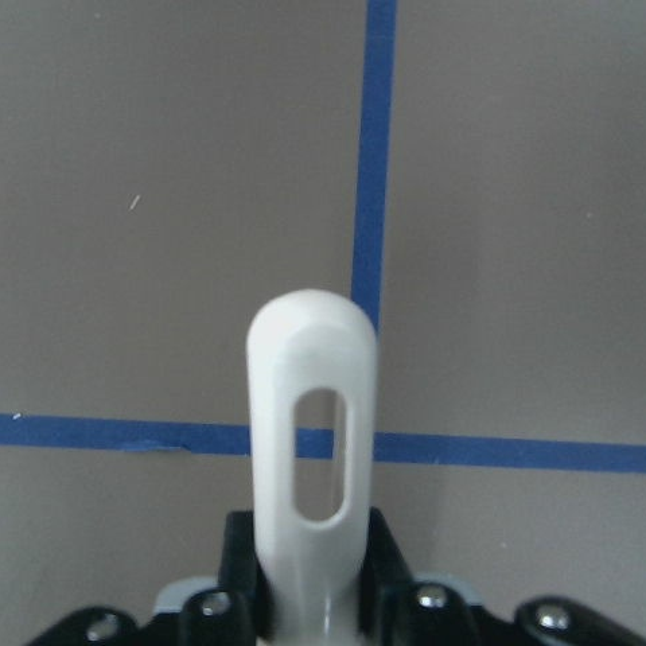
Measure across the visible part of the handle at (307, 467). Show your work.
Physical span ≈ 2.5 cm
Opposite edges: (253, 467), (370, 467)
Apparent span = 370 - 253 = 117 px
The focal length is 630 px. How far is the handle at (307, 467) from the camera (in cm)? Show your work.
Distance from the camera = focal length * physical span / apparent span = 630 * 2.5 / 117 = 13.5 cm
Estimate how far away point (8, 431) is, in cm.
19.6
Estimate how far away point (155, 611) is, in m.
0.169
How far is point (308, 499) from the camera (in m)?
0.203
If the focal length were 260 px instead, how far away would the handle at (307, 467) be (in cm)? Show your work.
Distance from the camera = focal length * physical span / apparent span = 260 * 2.5 / 117 = 5.6 cm
